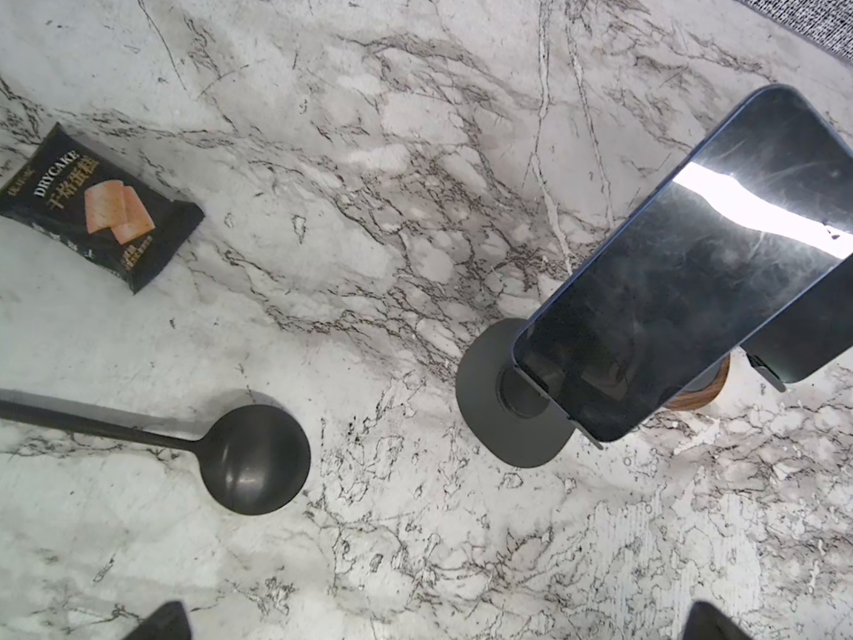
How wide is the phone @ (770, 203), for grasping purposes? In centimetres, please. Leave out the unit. 6.8
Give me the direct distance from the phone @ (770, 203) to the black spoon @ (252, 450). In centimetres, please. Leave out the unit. 23.7
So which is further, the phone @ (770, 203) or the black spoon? black spoon
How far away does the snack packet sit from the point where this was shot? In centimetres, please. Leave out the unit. 22.9
